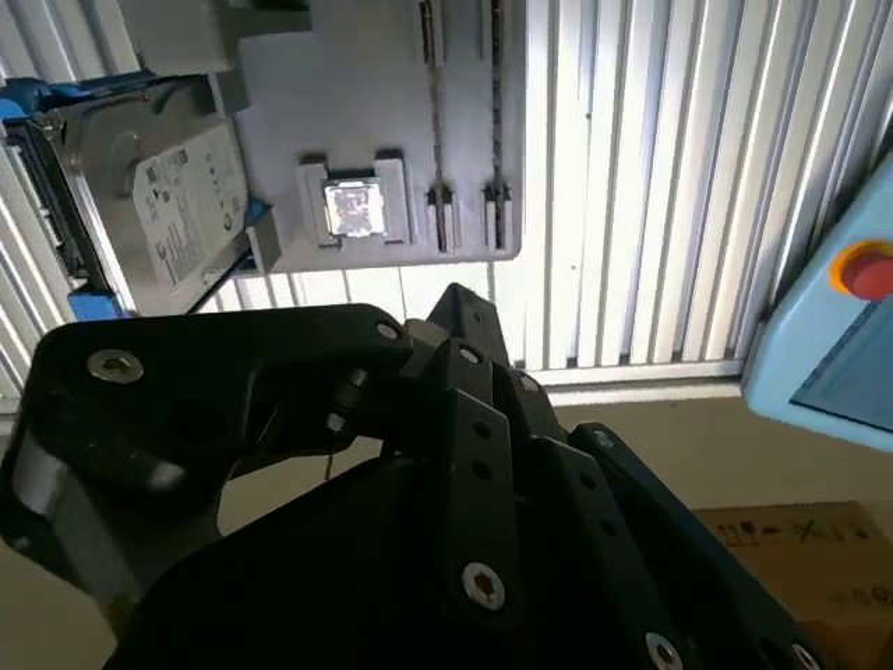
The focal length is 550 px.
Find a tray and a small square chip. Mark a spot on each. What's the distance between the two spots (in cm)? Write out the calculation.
Tray: pixel (335, 84), depth ≈ 31.4 cm
Small square chip: pixel (352, 210), depth ≈ 34.1 cm
Difference in the image plane ≈ 6.7 cm
Depth difference = 34.1 − 31.4 = 2.7 cm
Distance = √(difference in the image plane² + depth difference²) = √(6.7² + 2.7²) = 7.2 cm
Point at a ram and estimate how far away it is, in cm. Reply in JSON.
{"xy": [436, 133], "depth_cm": 32.7}
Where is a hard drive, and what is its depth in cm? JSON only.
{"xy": [154, 196], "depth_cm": 24.4}
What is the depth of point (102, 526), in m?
0.064
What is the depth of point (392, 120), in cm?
32.4
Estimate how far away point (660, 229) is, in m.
0.367
